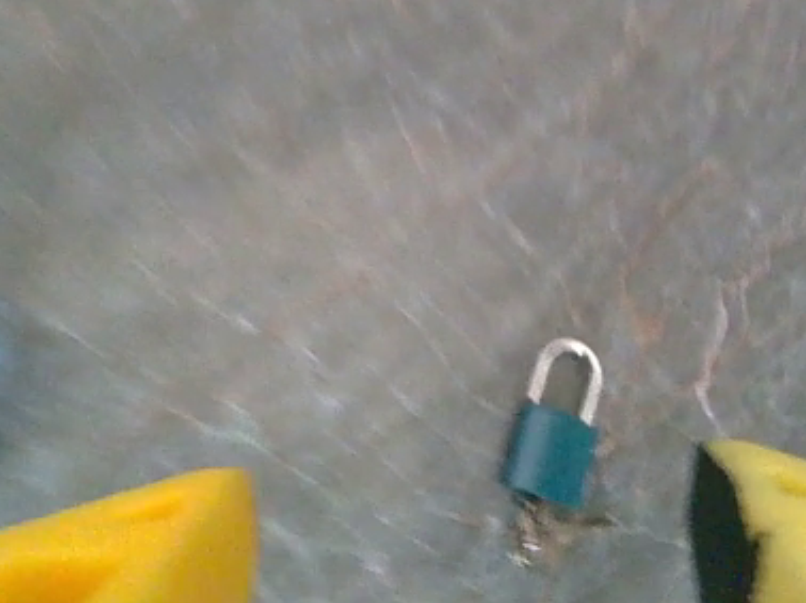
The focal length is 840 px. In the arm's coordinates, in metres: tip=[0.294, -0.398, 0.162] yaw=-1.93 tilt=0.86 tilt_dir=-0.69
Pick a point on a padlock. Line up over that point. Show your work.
Padlock: at (551, 444)
Going straight down, the gripper lands at: (283, 484)
Error right in the picture ≈ 0.074 m
Error up in the picture ≈ 0.011 m
Picture right, in the arm's axes = (cos(yaw), sin(yaw)) = (cos(-1.93), sin(-1.93)) = (-0.352, -0.936)
Picture up, in the arm's axes = (-sin(yaw), cos(yaw)) = (0.936, -0.352)
Move = error right * picture right + error up * picture up = 0.074 * (-0.352, -0.936) + 0.011 * (0.936, -0.352) = (-0.016, -0.073) m
Goal = tip + move = (0.294, -0.398) + (-0.016, -0.073) = (0.278, -0.471) m
Length of the move = sqrt((-0.016)^2 + (-0.073)^2) = 0.075 m
Lined up already (within 0.02 m)? 0.075 >= 0.02, so no
